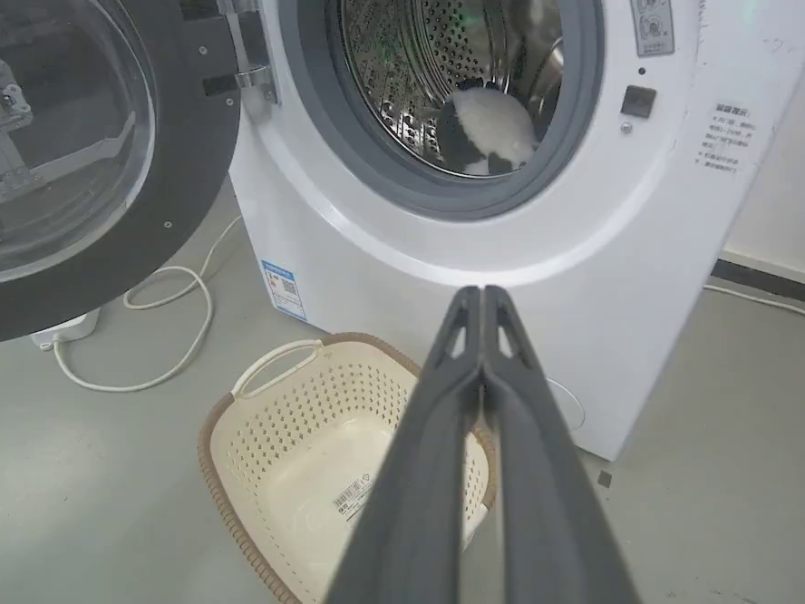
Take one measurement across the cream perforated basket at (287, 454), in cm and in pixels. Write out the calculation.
Actual size ≈ 25.6 cm
Endpoints: (244, 555), (340, 334)
Apparent size = √((340 - 244)² + (555 - 334)²) = 241 px
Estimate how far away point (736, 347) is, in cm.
78.8
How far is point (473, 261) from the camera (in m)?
0.512
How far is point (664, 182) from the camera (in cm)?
34.8
